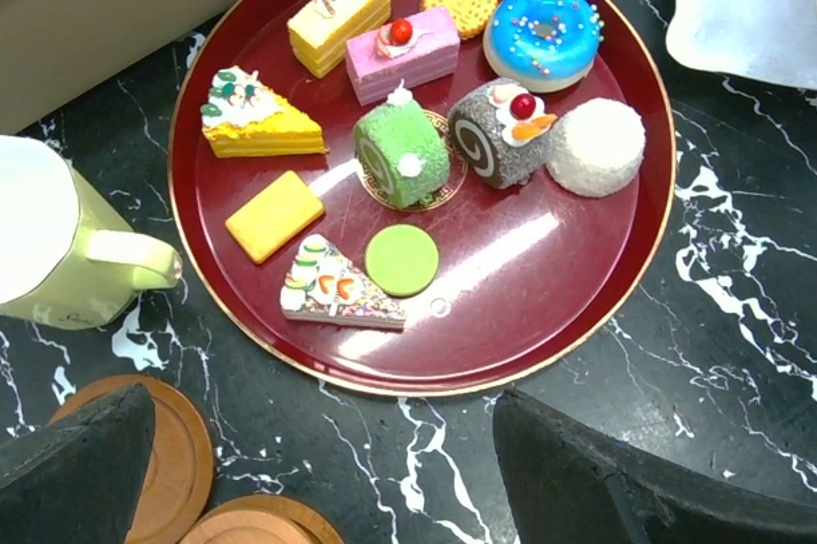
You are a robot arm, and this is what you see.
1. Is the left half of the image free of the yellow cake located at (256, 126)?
No.
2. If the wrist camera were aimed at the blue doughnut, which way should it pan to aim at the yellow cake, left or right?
Left.
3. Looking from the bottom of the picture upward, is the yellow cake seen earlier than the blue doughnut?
Yes.
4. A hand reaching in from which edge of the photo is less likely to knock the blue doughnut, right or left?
Left.
